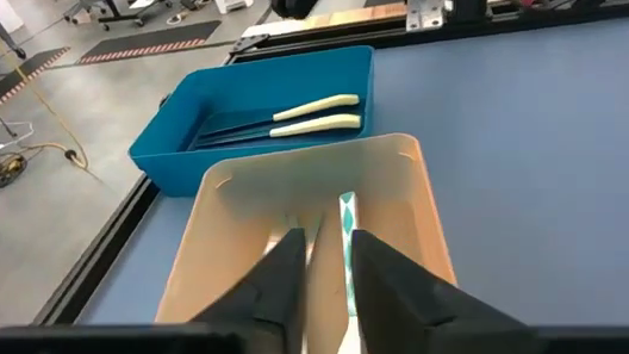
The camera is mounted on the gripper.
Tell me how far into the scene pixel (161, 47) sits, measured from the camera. 3.263 meters
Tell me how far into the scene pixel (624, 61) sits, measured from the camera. 0.439 meters
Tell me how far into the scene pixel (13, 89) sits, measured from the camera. 3.276 meters
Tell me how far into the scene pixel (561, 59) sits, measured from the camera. 0.468 meters
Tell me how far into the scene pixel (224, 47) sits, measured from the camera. 2.973 meters
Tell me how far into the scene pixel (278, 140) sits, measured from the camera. 0.463 meters
